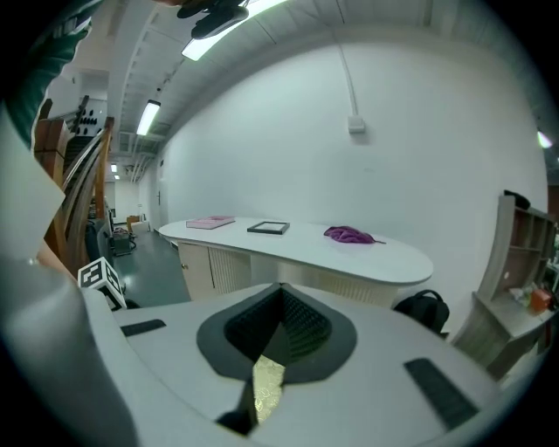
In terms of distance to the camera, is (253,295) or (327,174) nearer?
(253,295)

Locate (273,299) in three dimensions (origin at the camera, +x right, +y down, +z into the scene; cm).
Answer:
(-0.5, 5.9, 9.3)

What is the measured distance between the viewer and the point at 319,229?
62.5cm

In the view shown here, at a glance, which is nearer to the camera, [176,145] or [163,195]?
[176,145]

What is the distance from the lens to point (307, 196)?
773 mm

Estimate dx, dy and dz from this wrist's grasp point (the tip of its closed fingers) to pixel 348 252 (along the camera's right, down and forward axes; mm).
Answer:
(194, 32, 229)

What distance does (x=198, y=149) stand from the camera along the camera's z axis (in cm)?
136.2

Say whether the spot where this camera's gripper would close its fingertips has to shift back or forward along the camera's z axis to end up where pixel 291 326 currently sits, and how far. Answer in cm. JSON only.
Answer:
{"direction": "back", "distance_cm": 2.1}

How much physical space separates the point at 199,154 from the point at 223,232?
1.403 metres

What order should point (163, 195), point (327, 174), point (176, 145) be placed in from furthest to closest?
point (163, 195)
point (176, 145)
point (327, 174)

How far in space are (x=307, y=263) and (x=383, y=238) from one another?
0.404m

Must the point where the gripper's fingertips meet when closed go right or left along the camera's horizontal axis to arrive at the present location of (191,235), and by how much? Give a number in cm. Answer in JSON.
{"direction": "left", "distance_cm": 33.7}

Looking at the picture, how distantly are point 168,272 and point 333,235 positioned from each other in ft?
6.867

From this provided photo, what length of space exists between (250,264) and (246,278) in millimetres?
90

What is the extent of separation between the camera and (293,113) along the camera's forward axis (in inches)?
29.29

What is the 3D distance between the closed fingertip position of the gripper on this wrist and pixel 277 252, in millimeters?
233

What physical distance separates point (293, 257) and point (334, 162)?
61.5cm

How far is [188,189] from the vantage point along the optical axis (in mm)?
1564

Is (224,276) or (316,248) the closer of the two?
(316,248)

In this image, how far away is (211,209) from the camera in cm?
129.0

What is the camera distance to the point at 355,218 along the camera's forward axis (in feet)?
2.140

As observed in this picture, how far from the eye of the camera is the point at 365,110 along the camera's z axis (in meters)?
0.532

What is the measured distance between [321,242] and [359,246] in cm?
12.3

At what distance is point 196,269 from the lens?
524 mm

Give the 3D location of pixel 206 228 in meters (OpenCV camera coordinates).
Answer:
(-0.336, 0.030, 0.559)

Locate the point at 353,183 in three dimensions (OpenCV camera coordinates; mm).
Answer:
(390, -203, 638)

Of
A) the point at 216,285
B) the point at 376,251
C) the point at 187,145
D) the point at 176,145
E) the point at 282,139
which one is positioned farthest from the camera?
the point at 176,145
